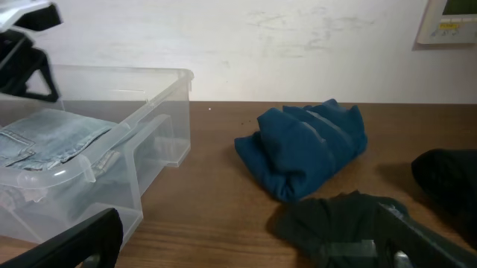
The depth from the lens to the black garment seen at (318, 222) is 25.5 cm.
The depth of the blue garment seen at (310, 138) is 30.5 cm.
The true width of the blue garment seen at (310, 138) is 11.1 cm.
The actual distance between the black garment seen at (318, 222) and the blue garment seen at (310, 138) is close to 10.2 cm.
